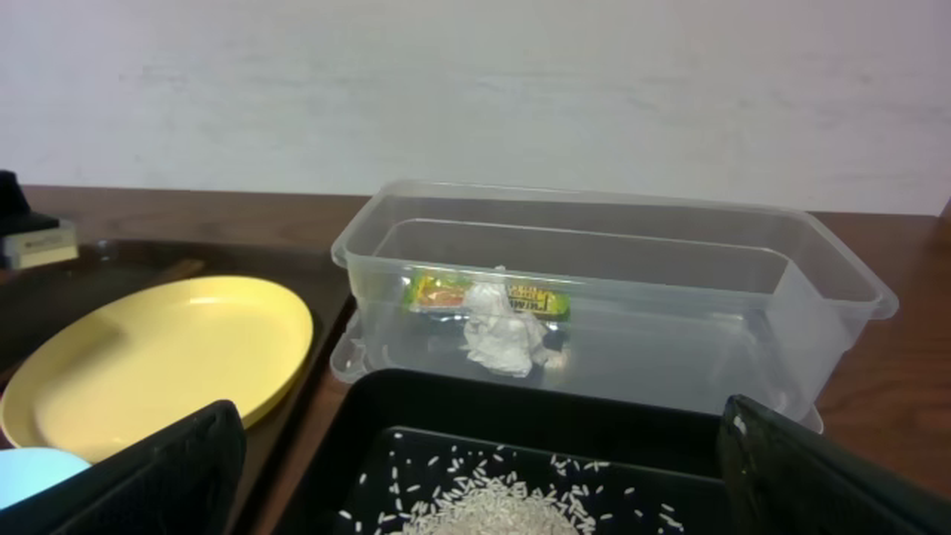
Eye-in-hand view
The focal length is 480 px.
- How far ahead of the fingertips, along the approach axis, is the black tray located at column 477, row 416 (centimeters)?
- 14.9 cm
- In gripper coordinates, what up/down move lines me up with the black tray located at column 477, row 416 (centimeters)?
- 12.7 cm down
